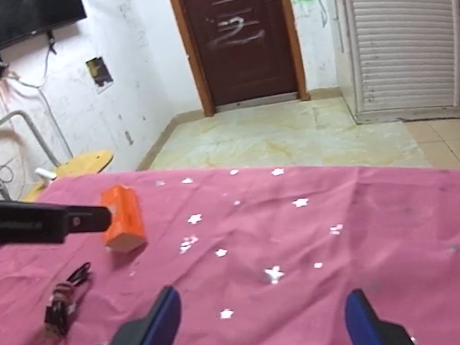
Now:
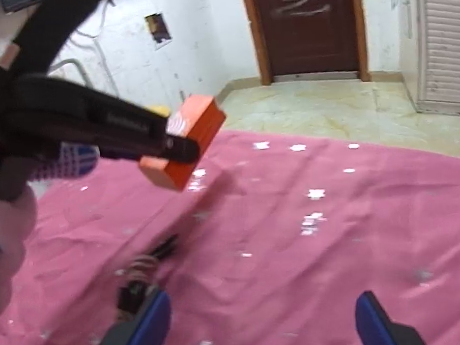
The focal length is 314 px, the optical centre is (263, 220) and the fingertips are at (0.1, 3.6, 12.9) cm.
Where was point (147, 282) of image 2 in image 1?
[67, 301]
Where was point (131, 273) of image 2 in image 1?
[55, 296]
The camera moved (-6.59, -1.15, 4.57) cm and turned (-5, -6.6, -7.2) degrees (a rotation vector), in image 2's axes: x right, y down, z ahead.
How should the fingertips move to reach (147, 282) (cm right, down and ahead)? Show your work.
Same point in image 1: (67, 301)
Lens distortion: too large to triangulate
Estimated depth ≈ 18.7 cm
Right of the camera ≈ -7.3 cm
Down from the camera ≈ 4.0 cm
From the fingertips = (right, down, depth) − fingertips = (-7.3, 4.0, 18.7) − (0.1, 3.6, 12.9) = (-7.4, 0.4, 5.8) cm
If I closed now, would that point be between the fingertips? no
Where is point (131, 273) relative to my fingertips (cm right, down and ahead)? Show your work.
Same point in image 1: (55, 296)
Lens distortion: too large to triangulate
Estimated depth ≈ 18.3 cm
Right of the camera ≈ -8.3 cm
Down from the camera ≈ 3.4 cm
From the fingertips = (right, down, depth) − fingertips = (-8.3, 3.4, 18.3) − (0.1, 3.6, 12.9) = (-8.4, -0.2, 5.4) cm
If I closed now, would that point be between the fingertips? no
